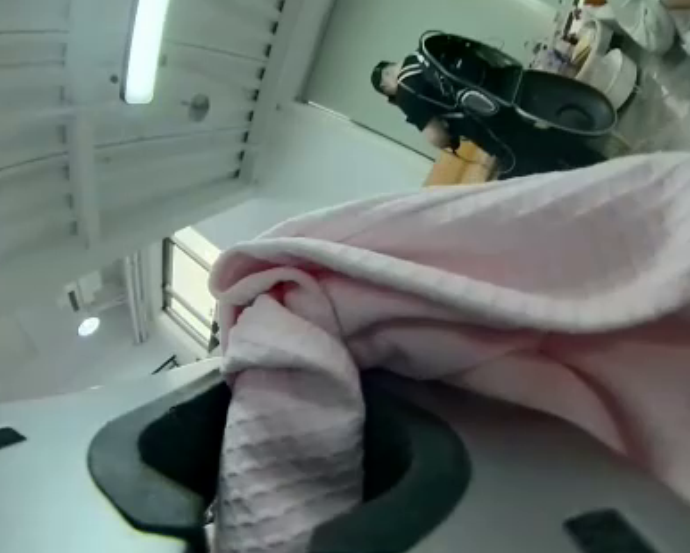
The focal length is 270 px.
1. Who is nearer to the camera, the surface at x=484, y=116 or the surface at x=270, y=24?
surface at x=484, y=116
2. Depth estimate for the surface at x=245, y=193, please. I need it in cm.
308.9
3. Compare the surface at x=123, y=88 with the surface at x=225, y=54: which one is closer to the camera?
surface at x=123, y=88
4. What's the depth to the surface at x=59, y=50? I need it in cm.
62.2
